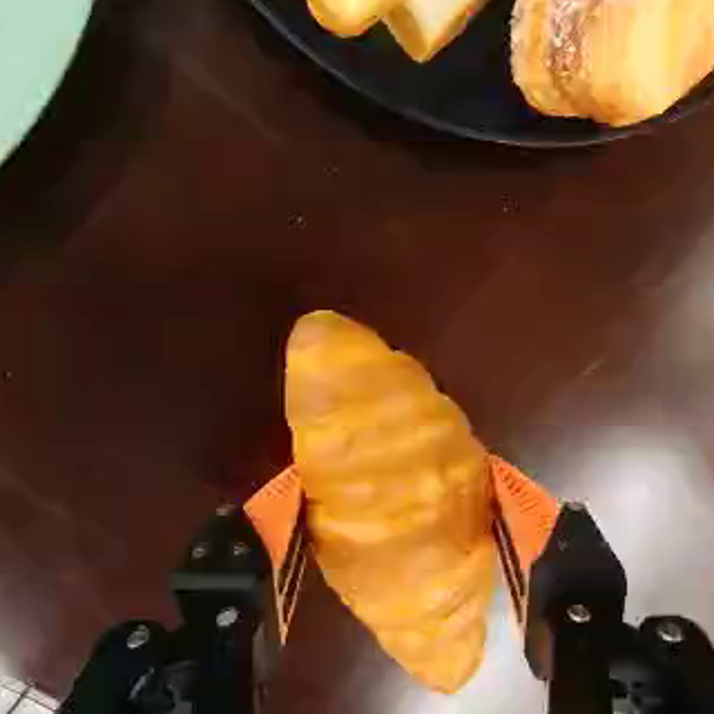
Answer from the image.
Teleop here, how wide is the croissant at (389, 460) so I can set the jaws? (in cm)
Close to 5.7 cm.
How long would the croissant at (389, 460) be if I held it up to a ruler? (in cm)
Roughly 12.5 cm at its longest.
